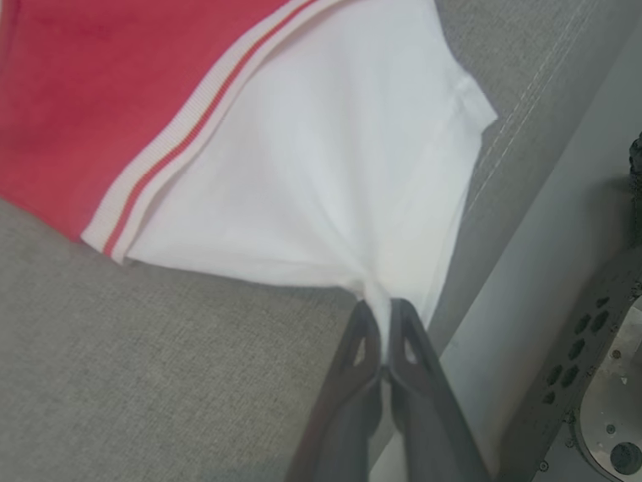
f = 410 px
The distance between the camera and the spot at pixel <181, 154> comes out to 0.174 m.
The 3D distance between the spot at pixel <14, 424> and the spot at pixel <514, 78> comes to 0.255 m.
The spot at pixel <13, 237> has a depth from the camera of 0.172 m.
